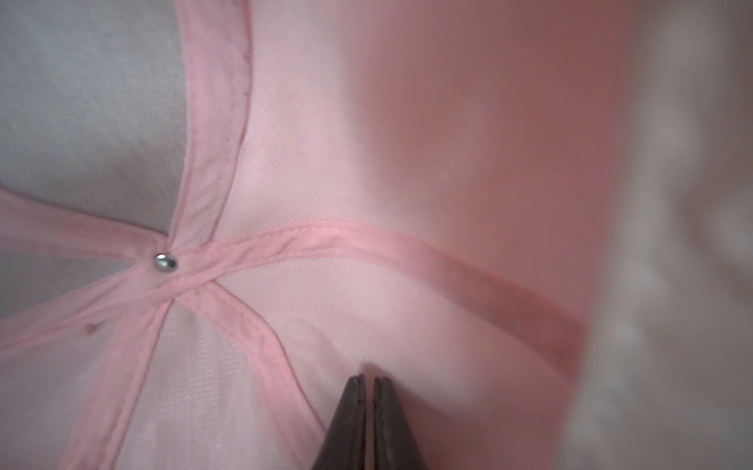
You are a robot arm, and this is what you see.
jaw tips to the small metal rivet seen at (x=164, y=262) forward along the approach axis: 2.2cm.
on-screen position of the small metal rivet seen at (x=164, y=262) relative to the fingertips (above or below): Above.
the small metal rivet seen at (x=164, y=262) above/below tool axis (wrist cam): Up: 3.5cm.
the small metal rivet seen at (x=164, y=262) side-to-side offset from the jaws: Left: 7.8cm.
